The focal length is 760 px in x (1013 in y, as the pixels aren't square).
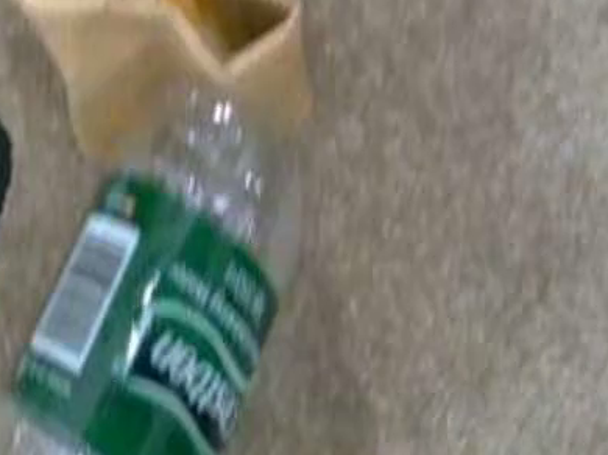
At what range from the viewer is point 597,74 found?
322 mm

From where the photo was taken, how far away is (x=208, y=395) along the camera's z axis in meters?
0.202

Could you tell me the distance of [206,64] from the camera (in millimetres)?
218

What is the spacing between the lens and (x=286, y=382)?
0.857 feet

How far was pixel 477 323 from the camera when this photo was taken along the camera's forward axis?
0.923 feet

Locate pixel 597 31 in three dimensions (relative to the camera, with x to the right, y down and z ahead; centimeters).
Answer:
(12.5, -6.3, 32.8)

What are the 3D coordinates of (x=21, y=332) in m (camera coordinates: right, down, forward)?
(-0.093, 0.026, 0.246)

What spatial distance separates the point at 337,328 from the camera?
27.0cm

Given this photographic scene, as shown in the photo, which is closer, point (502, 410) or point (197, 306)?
point (197, 306)

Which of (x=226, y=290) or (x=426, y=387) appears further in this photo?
(x=426, y=387)

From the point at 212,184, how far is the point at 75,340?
4.8cm

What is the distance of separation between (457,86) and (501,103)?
0.019 metres

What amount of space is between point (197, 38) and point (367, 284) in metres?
0.098

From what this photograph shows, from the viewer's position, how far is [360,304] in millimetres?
274

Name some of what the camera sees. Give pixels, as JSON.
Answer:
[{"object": "clear bottle", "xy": [136, 374]}]

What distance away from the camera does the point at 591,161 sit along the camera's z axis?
0.310 metres
